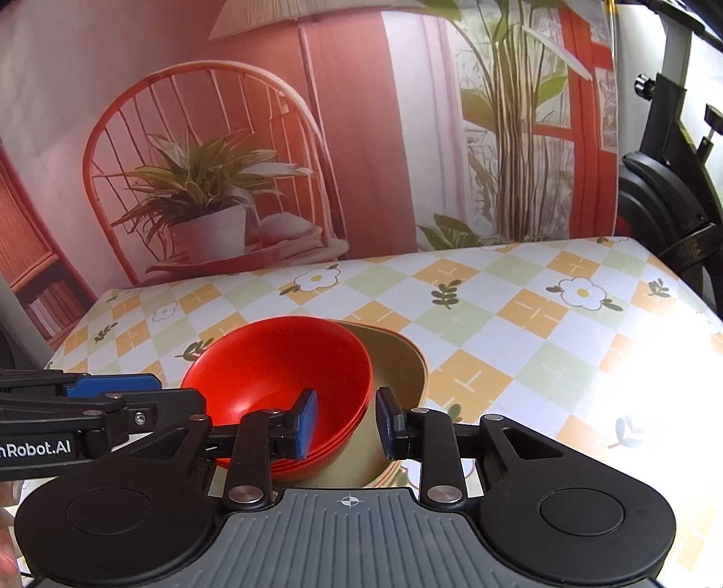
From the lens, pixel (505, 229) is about 51.6 centimetres away.
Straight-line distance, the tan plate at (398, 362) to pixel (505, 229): 40.1 centimetres.
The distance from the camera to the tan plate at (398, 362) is 24.4 centimetres.
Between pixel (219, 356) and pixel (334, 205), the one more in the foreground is pixel (219, 356).
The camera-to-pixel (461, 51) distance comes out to 34.5 centimetres.
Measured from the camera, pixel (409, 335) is 30.5 centimetres away.
